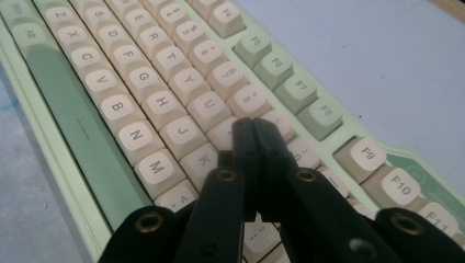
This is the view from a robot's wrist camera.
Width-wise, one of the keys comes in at 1.6cm.
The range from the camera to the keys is 11.3cm.
